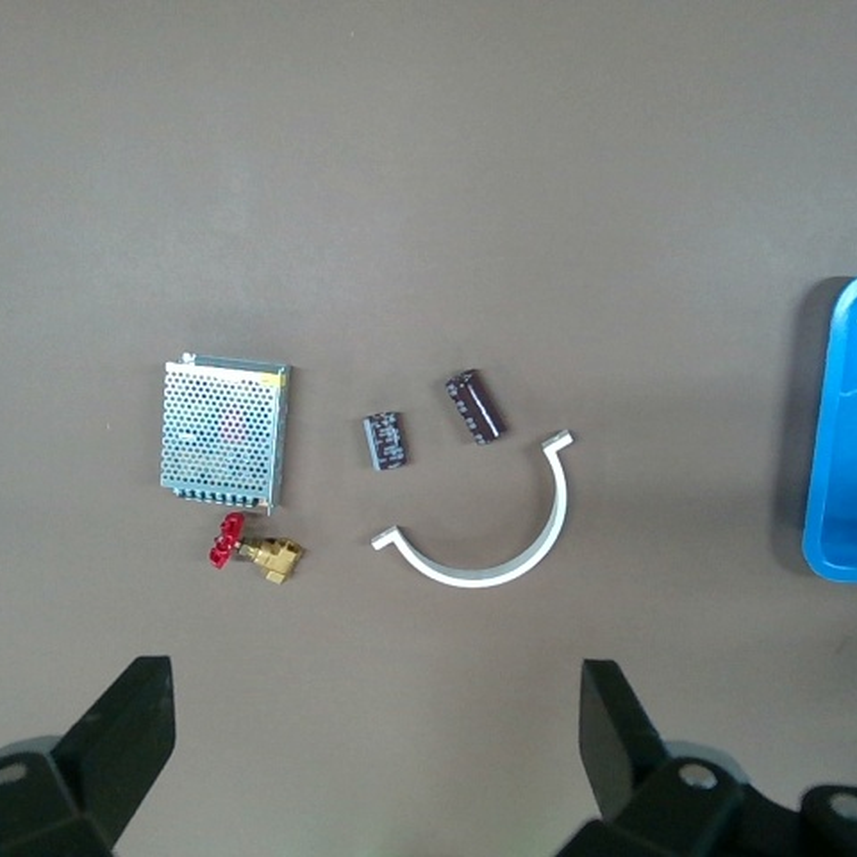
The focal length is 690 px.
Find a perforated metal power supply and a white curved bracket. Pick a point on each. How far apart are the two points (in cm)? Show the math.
Perforated metal power supply: pixel (225, 406), depth: about 58.8 cm
White curved bracket: pixel (472, 579), depth: about 62.0 cm
Offset across the image: about 26.2 cm
Depth offset = 62.0 - 58.8 = 3.2 cm
Straight-line distance = sqrt(offset across the image^2 + depth offset^2) = sqrt(26.2^2 + 3.2^2) = 26.4 cm
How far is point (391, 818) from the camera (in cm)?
68.5
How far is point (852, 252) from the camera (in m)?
0.579
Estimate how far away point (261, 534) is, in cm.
64.3
